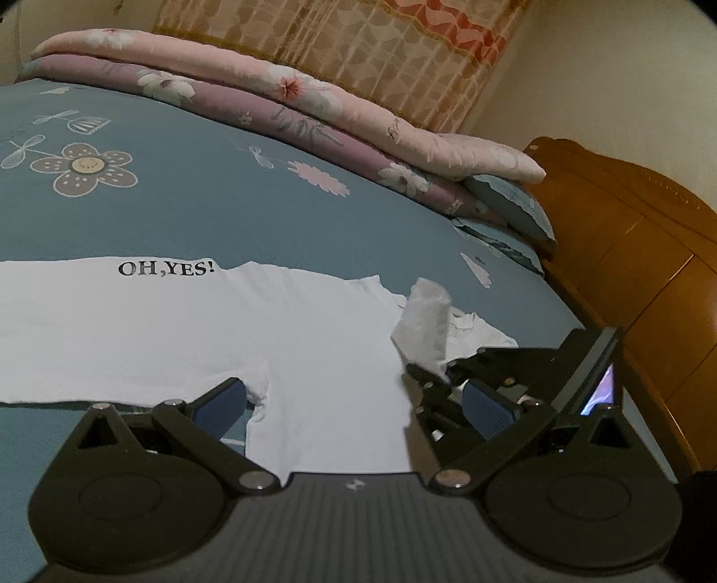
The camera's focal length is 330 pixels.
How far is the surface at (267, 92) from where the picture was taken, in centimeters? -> It's about 76.1 centimeters away.
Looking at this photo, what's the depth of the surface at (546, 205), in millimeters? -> Around 1220 millimeters.
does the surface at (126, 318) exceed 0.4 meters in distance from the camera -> No.
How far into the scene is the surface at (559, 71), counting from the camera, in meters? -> I'd say 1.429 meters.
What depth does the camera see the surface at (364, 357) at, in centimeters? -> I'd say 30.3 centimeters.
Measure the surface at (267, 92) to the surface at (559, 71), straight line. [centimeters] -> 189.4 centimeters or so.
